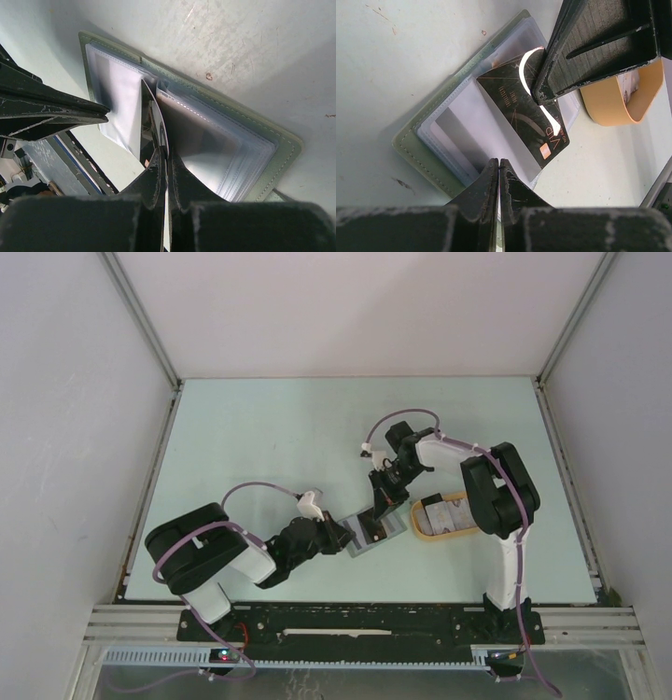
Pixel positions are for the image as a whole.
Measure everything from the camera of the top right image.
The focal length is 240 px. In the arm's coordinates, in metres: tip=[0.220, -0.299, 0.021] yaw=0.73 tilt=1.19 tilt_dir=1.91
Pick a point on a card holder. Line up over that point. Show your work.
Card holder: at (419, 157)
Going straight down, the gripper lands at: (482, 165)
Offset right in the image ≈ -0.044 m
Offset up in the image ≈ 0.003 m
Image right, in the arm's axes = (cos(yaw), sin(yaw)) = (cos(0.73), sin(0.73)) = (0.745, 0.667)
Image up, in the arm's axes = (-sin(yaw), cos(yaw)) = (-0.667, 0.745)
Move = offset right * image right + offset up * image up = -0.044 * (0.745, 0.667) + 0.003 * (-0.667, 0.745) = (-0.035, -0.027) m
Goal = tip + move = (0.220, -0.299) + (-0.035, -0.027) = (0.185, -0.326) m
Distance to move = sqrt((-0.035)^2 + (-0.027)^2) = 0.044 m
Lined up before the move (within 0.02 m)? 0.044 >= 0.02, so no
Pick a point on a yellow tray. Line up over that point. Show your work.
Yellow tray: at (610, 106)
Going straight down, the gripper lands at: (482, 165)
Offset right in the image ≈ 0.135 m
Offset up in the image ≈ 0.059 m
Image right, in the arm's axes = (cos(yaw), sin(yaw)) = (cos(0.73), sin(0.73)) = (0.745, 0.667)
Image up, in the arm's axes = (-sin(yaw), cos(yaw)) = (-0.667, 0.745)
Move = offset right * image right + offset up * image up = 0.135 * (0.745, 0.667) + 0.059 * (-0.667, 0.745) = (0.061, 0.134) m
Goal = tip + move = (0.220, -0.299) + (0.061, 0.134) = (0.281, -0.165) m
Distance to move = sqrt(0.061^2 + 0.134^2) = 0.147 m
Lined up before the move (within 0.02 m)? 0.147 >= 0.02, so no
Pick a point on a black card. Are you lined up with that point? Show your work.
Black card: at (526, 120)
Going straight down, the gripper lands at: (482, 165)
Offset right in the image ≈ 0.029 m
Offset up in the image ≈ 0.032 m
Image right, in the arm's axes = (cos(yaw), sin(yaw)) = (cos(0.73), sin(0.73)) = (0.745, 0.667)
Image up, in the arm's axes = (-sin(yaw), cos(yaw)) = (-0.667, 0.745)
Move = offset right * image right + offset up * image up = 0.029 * (0.745, 0.667) + 0.032 * (-0.667, 0.745) = (0.000, 0.043) m
Goal = tip + move = (0.220, -0.299) + (0.000, 0.043) = (0.220, -0.256) m
Distance to move = sqrt(0.000^2 + 0.043^2) = 0.043 m
Lined up (within 0.02 m)? 0.043 >= 0.02, so no
